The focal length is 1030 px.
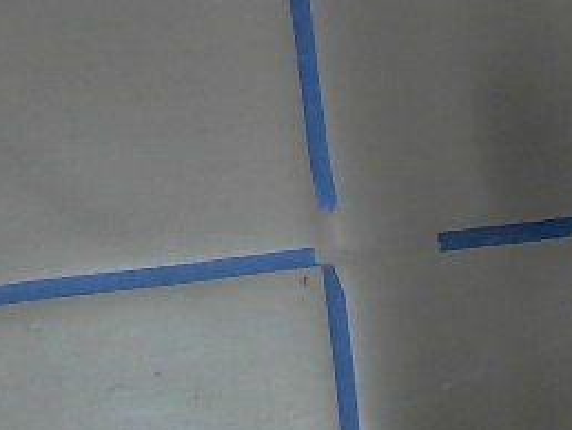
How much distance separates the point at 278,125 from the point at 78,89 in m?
0.103

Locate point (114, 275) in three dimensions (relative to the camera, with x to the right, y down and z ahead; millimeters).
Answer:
(-88, 32, 534)

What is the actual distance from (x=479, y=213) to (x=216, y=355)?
0.506 ft

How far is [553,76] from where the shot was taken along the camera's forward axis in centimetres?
51.8

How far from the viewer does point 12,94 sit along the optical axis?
1.761 feet

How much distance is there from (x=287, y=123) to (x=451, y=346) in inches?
5.61

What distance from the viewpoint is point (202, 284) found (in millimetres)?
531

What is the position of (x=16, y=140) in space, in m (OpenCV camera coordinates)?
(-0.137, -0.038, 0.537)

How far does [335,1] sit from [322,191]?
0.097 m

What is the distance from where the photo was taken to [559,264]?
51.8 centimetres

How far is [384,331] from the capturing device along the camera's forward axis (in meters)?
0.524

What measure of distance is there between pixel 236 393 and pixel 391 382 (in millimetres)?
80

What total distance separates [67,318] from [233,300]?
0.283ft

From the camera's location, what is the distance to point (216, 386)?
530mm

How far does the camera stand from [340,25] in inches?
20.68

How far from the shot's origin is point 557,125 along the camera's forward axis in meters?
0.518

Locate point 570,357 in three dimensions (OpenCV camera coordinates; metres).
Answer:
(0.147, 0.074, 0.517)

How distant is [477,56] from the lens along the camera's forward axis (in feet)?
1.707
